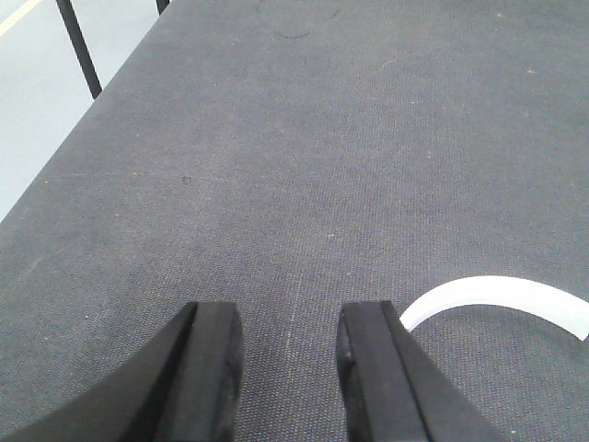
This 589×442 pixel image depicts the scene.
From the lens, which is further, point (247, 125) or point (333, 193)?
point (247, 125)

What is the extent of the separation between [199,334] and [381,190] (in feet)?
0.999

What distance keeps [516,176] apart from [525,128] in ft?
0.227

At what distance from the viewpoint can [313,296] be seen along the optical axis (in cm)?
31.3

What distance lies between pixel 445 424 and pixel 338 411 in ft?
0.720

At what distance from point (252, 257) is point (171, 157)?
12.9cm

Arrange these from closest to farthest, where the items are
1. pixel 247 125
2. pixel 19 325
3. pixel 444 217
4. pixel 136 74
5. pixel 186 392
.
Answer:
pixel 186 392, pixel 19 325, pixel 444 217, pixel 247 125, pixel 136 74

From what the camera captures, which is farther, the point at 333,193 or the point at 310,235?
the point at 333,193

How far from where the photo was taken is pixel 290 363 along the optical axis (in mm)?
283

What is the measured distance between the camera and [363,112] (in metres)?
0.445

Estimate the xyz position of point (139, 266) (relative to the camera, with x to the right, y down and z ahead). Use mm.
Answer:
(-101, 49, 327)

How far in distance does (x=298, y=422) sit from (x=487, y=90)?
14.73 inches

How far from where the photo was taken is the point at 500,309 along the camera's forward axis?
306 millimetres

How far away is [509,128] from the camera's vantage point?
430mm

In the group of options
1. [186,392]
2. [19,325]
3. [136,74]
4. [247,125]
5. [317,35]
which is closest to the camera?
[186,392]

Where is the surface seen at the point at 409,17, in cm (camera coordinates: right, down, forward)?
(15.8, -22.2, 56.8)

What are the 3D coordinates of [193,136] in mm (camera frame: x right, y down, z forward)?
(-81, -56, 421)

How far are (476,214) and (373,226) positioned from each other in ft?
0.275

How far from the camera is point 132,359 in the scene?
84 millimetres

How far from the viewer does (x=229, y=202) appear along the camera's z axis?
0.368 meters

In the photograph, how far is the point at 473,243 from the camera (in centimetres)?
34.2

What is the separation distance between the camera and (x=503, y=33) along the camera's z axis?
546 mm

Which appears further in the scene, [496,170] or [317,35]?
[317,35]
